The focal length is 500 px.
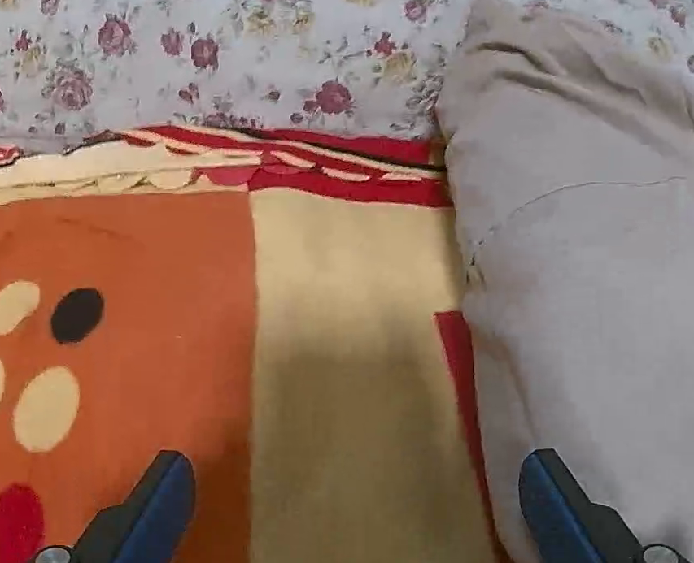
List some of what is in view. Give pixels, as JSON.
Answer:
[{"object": "folded grey garment", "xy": [642, 296]}]

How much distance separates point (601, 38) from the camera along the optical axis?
232 mm

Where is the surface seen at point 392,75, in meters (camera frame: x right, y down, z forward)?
(0.030, -0.142, 0.323)

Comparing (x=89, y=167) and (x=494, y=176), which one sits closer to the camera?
(x=494, y=176)

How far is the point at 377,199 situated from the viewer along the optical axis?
29.8 centimetres

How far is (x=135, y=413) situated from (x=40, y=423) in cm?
3.9

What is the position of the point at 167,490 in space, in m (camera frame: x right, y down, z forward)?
(-0.038, 0.043, 0.093)

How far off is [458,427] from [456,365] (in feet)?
0.103

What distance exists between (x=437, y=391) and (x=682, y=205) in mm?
137

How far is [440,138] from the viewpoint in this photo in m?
0.347

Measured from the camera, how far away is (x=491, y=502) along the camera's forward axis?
0.472 feet

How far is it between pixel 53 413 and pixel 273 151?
21.6 centimetres

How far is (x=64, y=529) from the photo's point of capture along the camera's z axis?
5.05 inches

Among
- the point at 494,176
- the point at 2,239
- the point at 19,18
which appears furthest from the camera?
the point at 19,18

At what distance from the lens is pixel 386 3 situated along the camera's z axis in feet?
1.006

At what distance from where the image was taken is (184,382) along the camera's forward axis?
0.589 feet

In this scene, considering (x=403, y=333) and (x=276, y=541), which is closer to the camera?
(x=276, y=541)

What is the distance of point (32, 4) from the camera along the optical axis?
0.896 feet
